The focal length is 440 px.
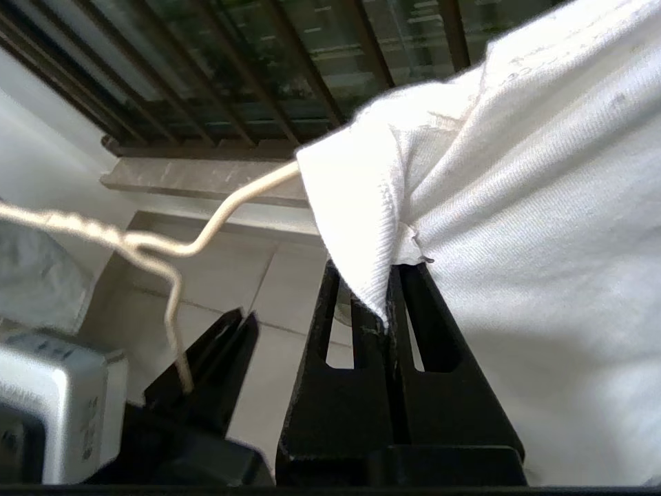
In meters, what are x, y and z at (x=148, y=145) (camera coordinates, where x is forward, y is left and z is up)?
(1.249, 0.511, 0.289)

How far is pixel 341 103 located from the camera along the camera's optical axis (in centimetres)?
83.1

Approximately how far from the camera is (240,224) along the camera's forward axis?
1.353 metres

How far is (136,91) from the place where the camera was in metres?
1.061

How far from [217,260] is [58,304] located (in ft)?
1.850

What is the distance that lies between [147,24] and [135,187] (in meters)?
0.607

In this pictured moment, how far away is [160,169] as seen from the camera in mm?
1275

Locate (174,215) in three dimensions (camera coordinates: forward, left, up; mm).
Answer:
(1498, 524, 107)

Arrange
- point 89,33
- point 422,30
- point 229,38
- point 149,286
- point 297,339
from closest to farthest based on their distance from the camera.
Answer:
point 422,30 → point 229,38 → point 89,33 → point 297,339 → point 149,286

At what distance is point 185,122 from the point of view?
1119 mm

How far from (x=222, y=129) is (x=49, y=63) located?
1.528 feet

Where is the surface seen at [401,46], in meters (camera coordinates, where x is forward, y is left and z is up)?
(0.664, -0.106, 0.301)

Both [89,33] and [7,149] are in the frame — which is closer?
[89,33]

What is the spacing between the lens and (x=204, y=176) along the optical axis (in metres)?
1.171

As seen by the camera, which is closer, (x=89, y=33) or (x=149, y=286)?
(x=89, y=33)

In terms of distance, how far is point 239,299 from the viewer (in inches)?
51.31

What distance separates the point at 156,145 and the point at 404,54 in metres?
0.816

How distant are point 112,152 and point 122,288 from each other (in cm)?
47.6

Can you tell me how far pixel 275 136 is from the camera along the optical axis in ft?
3.337

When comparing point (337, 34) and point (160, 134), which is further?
point (160, 134)

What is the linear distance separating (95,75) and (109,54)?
0.537ft

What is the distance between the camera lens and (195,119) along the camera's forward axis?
1047 millimetres

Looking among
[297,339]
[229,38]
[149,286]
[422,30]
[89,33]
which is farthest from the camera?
[149,286]
